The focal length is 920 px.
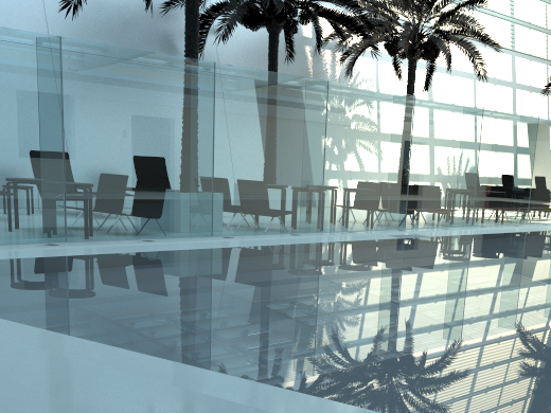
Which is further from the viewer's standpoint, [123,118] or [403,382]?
[123,118]

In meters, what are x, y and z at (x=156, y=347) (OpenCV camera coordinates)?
(-0.86, 0.99, 6.63)

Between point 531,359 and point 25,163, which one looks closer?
point 531,359

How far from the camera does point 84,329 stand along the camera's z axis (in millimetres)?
7194

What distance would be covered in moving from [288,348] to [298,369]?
0.67 m

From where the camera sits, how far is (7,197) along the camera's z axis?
1264cm

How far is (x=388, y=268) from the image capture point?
41.2 feet

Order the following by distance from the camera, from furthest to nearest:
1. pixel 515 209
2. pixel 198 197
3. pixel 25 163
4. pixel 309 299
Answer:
1. pixel 515 209
2. pixel 198 197
3. pixel 25 163
4. pixel 309 299

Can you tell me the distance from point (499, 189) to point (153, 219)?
10952 mm

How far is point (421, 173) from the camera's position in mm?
20036

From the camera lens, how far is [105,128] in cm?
1379

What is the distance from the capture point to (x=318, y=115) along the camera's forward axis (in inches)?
682

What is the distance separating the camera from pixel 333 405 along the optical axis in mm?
5197

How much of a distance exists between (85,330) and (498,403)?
3.30 metres

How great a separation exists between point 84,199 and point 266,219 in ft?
12.6

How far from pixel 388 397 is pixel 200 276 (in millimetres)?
5482

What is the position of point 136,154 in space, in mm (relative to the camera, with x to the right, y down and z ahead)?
(-2013, -709, 14224)

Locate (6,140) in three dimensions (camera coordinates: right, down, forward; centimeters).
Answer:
(-341, -78, 1262)

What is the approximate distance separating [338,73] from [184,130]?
1439 centimetres

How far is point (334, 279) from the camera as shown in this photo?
1111cm

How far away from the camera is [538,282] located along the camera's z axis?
38.8ft

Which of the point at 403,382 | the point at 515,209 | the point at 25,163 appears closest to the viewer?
the point at 403,382
